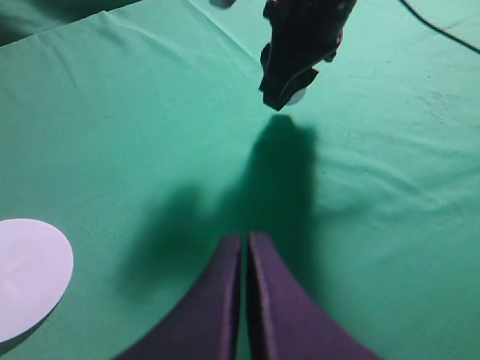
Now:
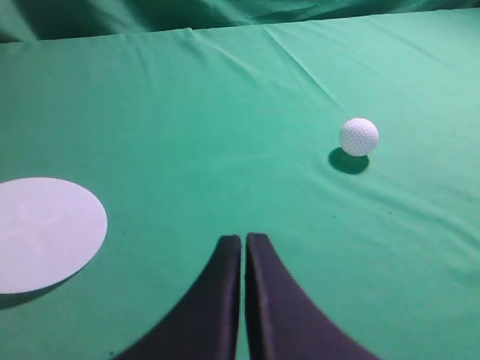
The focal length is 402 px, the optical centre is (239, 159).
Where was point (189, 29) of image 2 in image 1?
[103, 12]
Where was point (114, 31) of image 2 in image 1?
[26, 34]
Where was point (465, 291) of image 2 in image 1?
[394, 231]
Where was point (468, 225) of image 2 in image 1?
[392, 167]
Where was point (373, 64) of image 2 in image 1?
hidden
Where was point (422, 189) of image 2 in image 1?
[350, 141]
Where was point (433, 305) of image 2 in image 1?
[368, 251]
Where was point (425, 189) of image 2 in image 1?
[353, 140]
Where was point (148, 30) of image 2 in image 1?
[61, 23]
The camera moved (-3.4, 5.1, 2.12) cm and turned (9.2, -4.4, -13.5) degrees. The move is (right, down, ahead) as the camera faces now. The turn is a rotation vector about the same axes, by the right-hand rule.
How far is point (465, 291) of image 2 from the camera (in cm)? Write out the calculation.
Same point in image 1: (394, 231)
Lens distortion: small
With the camera's turn undone = (394, 231) rotated by (-9.2, 4.4, 13.5) degrees = (408, 345)
Shift in x = 408 - 465 = -57 px
Pixels from centre = 408 - 239 = 169 px
Depth = (focal length * move right - pixels from centre * move ahead) / shift = (402 * (-3.4) - 169 * 2.12) / (-57) = (-1366.8 - 358.28) / (-57) = -1725.08 / (-57) = 30.3 cm
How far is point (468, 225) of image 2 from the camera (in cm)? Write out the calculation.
Same point in image 1: (392, 167)
Lens distortion: small
With the camera's turn undone = (392, 167) rotated by (-9.2, 4.4, 13.5) degrees = (418, 275)
Shift in x = 418 - 468 = -50 px
Pixels from centre = 418 - 239 = 179 px
Depth = (focal length * move right - pixels from centre * move ahead) / shift = (402 * (-3.4) - 179 * 2.12) / (-50) = (-1366.8 - 379.48) / (-50) = -1746.28 / (-50) = 34.9 cm
